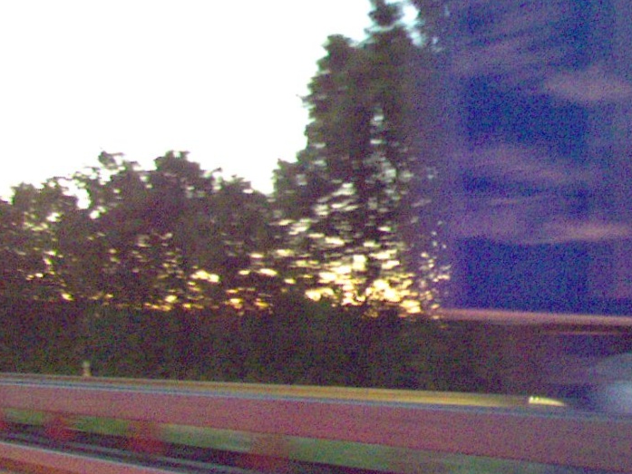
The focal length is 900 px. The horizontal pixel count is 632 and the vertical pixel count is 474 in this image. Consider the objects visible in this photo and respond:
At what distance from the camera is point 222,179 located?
122ft

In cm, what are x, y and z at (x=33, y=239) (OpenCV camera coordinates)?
(-1263, 25, 4526)

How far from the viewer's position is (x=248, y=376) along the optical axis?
107 feet

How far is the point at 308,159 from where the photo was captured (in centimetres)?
2698

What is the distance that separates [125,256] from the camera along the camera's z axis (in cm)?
3778

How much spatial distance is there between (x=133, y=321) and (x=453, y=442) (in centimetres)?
2411

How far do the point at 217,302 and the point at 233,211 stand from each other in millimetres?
2962

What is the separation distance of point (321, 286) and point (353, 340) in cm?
371

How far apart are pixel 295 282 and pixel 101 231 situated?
13.2m

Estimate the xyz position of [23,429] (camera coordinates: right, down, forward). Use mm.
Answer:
(-2640, 1742, 8967)

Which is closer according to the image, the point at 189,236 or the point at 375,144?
the point at 375,144

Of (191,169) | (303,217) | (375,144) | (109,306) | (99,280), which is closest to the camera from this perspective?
(375,144)

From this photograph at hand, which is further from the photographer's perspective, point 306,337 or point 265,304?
point 265,304

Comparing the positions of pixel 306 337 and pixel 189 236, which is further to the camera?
pixel 189 236

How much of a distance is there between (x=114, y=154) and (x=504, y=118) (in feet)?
120

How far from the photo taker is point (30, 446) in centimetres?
745

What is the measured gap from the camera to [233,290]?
2976cm

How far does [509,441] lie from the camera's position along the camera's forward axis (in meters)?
16.8

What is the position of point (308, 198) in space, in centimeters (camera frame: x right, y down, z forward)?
(-14, -104, 2626)

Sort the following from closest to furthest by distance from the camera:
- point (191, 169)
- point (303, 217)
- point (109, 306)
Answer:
point (303, 217) → point (191, 169) → point (109, 306)

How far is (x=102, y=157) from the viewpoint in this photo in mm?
39218

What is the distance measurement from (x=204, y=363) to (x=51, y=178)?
37.5ft

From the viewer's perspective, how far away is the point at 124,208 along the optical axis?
37.2m
